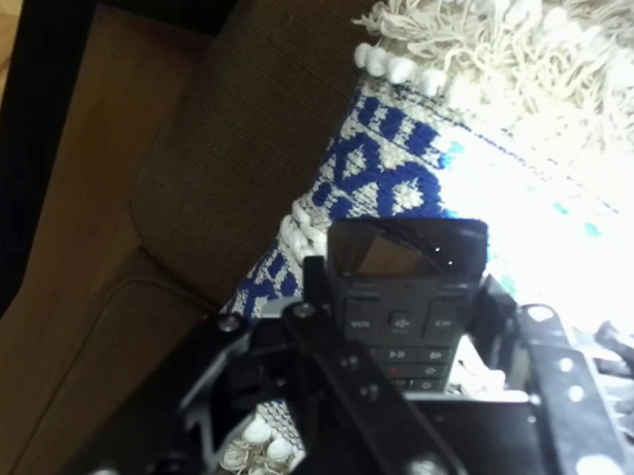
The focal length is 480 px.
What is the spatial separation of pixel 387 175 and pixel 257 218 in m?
0.175

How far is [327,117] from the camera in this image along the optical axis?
1.314 feet

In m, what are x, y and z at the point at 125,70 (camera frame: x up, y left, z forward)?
(0.344, 0.394, 0.984)

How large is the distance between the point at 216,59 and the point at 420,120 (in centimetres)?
21.5

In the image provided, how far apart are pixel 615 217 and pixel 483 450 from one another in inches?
9.65

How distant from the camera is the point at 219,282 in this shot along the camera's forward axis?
496 mm

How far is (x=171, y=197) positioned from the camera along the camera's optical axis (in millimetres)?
474

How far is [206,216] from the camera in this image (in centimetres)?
46.5

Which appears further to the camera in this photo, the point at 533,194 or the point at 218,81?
the point at 218,81

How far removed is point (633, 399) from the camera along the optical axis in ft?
0.390

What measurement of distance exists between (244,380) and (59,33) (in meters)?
0.229

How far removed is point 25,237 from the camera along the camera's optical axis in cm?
30.8

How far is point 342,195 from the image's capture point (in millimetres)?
320

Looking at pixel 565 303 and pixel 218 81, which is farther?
pixel 218 81

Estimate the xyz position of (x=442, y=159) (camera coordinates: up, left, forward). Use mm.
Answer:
(45, -73, 286)

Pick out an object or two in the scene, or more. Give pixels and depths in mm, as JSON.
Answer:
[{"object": "black remote", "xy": [407, 247], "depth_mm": 137}]

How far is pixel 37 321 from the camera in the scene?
1.200 meters

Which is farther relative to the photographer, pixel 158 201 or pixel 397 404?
pixel 158 201
